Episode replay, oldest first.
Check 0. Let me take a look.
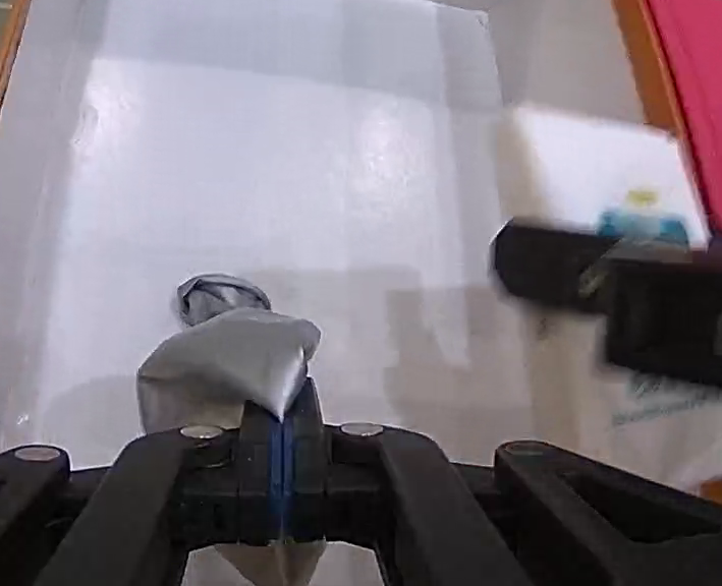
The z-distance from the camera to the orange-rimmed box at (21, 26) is 183 millimeters.
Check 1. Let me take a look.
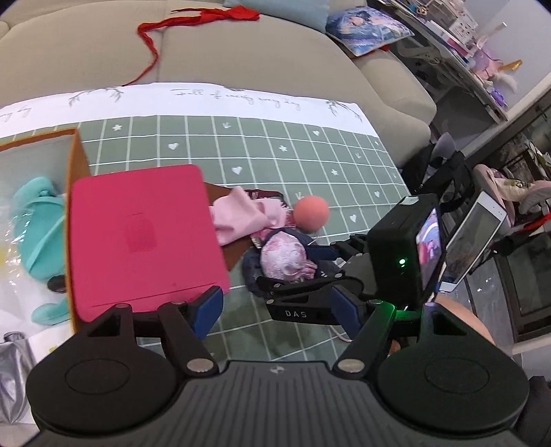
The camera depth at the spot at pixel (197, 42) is 494 millimeters.
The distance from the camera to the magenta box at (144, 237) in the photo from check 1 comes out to 173 millimeters.
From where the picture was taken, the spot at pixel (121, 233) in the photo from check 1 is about 165 millimeters away.
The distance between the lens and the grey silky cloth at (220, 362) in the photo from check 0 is 138 millimeters.
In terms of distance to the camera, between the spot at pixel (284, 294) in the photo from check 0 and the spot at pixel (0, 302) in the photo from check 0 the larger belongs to the spot at pixel (284, 294) in the photo from check 0.
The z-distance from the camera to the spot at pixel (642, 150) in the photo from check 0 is 190 millimeters.
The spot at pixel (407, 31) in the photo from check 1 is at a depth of 744 millimeters.
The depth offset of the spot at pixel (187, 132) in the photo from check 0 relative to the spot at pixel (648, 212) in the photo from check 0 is 125 millimeters.
